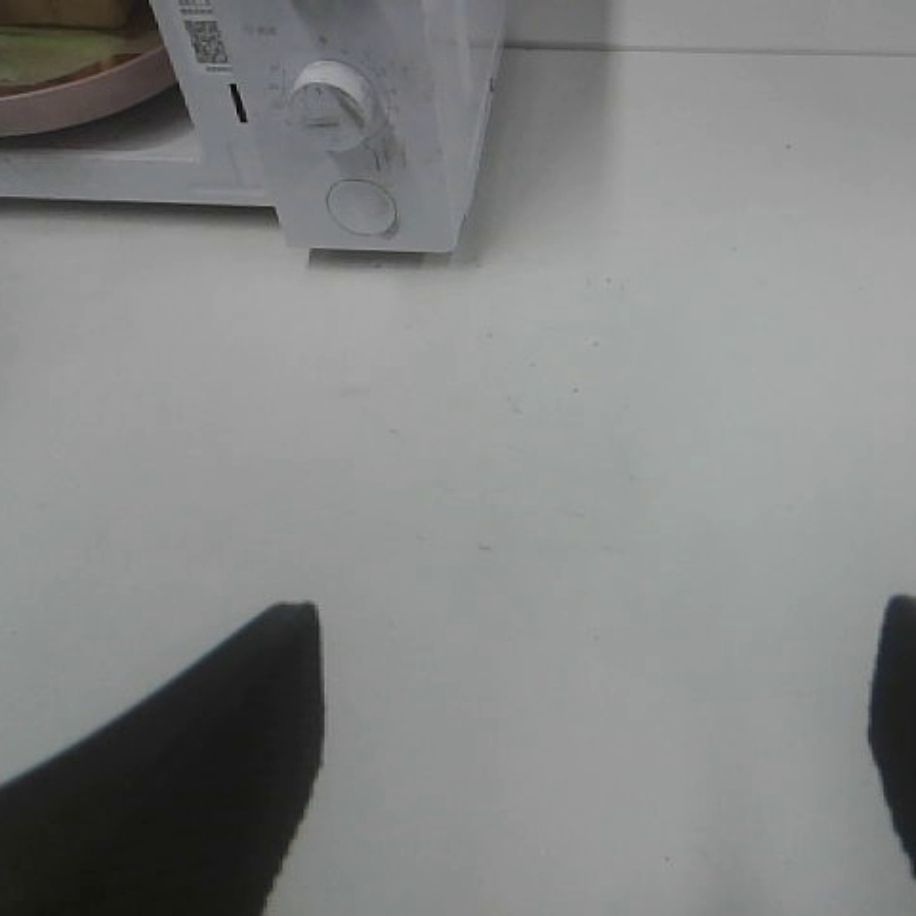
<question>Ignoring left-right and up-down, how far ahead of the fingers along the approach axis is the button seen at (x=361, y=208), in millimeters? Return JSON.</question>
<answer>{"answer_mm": 406}</answer>
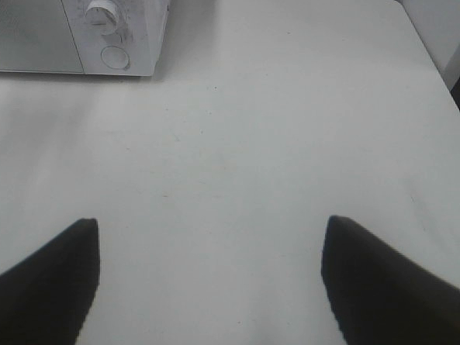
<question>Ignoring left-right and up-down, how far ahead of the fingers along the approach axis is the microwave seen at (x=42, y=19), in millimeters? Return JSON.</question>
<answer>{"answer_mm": 385}</answer>
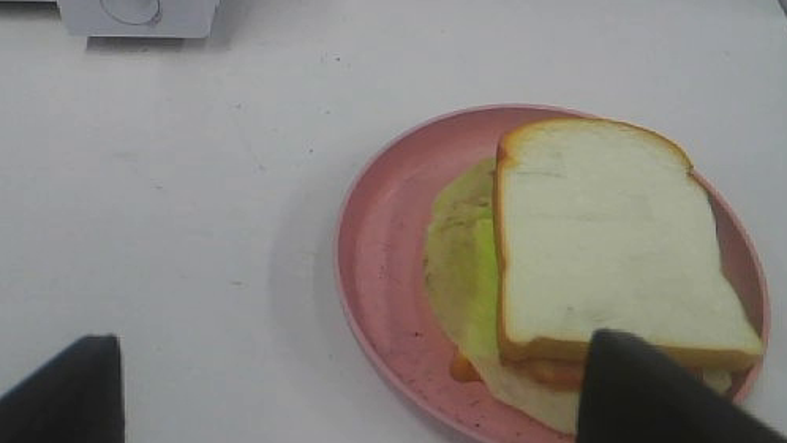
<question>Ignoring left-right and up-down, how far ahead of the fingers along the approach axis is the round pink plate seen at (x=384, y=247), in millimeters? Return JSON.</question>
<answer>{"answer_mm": 283}</answer>
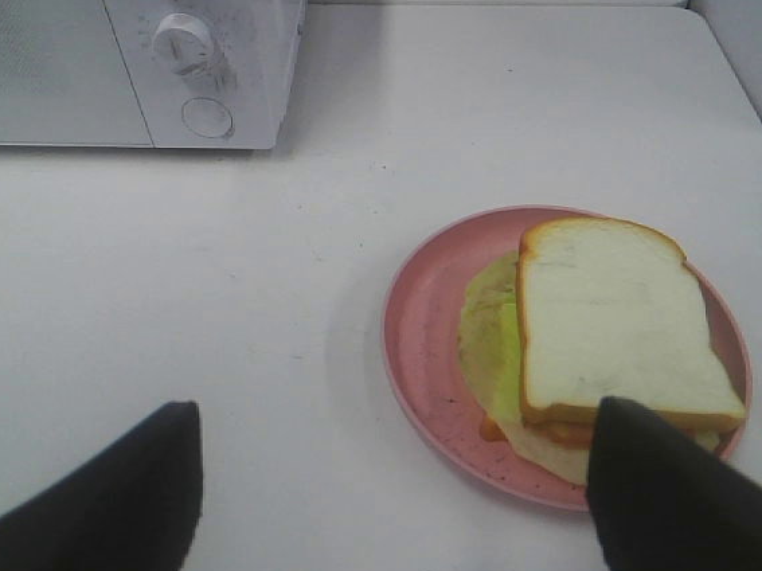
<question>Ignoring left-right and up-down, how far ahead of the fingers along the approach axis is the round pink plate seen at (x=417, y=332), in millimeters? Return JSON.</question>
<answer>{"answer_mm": 280}</answer>
